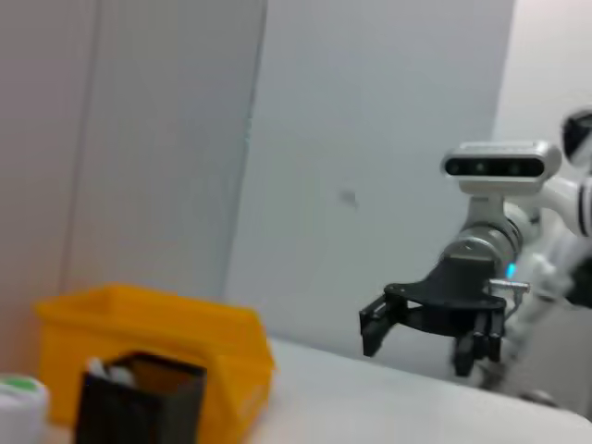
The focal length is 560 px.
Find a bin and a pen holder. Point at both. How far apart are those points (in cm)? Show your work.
Bin: pixel (158, 343), depth ≈ 52.5 cm
Pen holder: pixel (140, 399), depth ≈ 41.3 cm
Difference across the image ≈ 2.1 cm
Depth difference = 52.5 - 41.3 = 11.2 cm
Distance = sqrt(difference across the image^2 + depth difference^2) = sqrt(2.1^2 + 11.2^2) = 11.4 cm
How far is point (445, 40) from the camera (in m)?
0.901
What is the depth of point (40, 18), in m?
0.522
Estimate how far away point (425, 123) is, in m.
0.915
